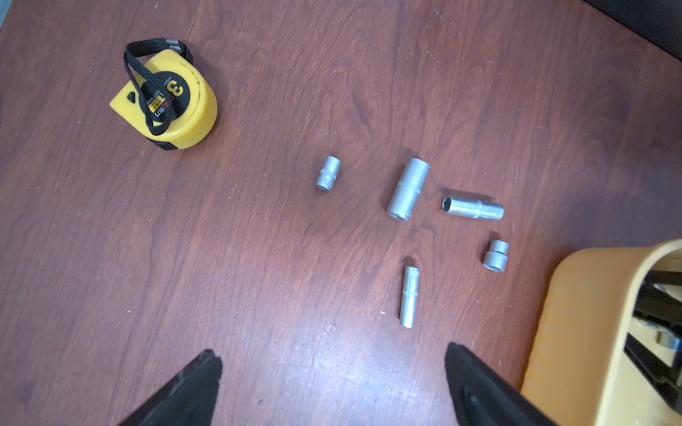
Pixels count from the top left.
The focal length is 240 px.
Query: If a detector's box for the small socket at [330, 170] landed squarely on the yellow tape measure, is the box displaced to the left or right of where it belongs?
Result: Left
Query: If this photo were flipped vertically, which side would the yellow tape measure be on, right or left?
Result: Left
